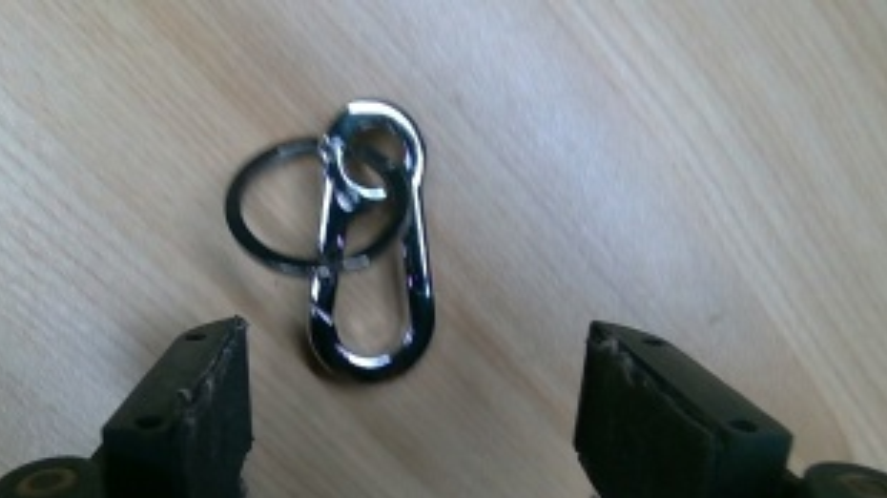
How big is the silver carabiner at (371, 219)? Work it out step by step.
True size: about 4.9 cm
Edges: (371, 101), (371, 379)
Size in the image = 379 - 101 = 278 px
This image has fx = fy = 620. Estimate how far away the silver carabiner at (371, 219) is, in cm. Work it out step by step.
Depth = focal length * true size / size in the image = 620 * 4.9 / 278 = 10.9 cm
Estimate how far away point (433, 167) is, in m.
0.114
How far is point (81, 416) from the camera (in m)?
0.112
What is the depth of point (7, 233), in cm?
10.5
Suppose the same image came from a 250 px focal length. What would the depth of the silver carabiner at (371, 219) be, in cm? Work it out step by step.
Depth = focal length * true size / size in the image = 250 * 4.9 / 278 = 4.4 cm
